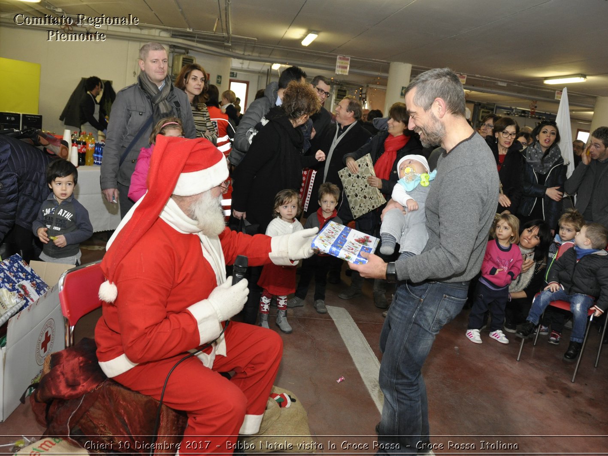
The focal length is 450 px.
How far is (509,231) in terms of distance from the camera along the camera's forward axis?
4423 mm

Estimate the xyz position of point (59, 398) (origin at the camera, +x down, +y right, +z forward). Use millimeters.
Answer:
(762, -1090, 1994)

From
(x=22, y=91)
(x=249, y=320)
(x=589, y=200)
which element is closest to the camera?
(x=249, y=320)

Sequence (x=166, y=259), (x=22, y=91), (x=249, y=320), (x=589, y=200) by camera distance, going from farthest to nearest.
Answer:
(x=22, y=91)
(x=589, y=200)
(x=249, y=320)
(x=166, y=259)

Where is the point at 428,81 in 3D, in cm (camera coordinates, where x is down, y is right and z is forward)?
(-65, 55, 199)

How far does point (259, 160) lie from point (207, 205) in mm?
1504

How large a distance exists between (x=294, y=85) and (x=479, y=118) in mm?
16354

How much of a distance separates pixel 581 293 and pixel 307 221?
2.71m

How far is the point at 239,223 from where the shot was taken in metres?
3.81

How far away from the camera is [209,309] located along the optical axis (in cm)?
194

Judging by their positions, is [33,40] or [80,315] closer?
[80,315]

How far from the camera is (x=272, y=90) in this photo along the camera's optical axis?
4108mm

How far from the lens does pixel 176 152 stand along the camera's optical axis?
195 cm

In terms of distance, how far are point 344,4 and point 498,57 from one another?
15.2ft

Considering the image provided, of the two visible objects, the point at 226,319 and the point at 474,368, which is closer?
the point at 226,319

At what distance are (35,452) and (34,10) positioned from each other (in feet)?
39.1

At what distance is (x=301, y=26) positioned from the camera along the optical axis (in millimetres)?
10172

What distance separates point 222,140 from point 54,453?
3.41 m

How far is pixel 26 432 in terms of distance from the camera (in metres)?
2.45

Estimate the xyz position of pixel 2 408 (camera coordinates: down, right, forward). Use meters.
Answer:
(0.99, -1.66, 2.46)

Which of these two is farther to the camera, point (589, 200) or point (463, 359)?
point (589, 200)

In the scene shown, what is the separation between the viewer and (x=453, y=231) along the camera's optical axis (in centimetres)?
193

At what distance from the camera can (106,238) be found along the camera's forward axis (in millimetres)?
6230
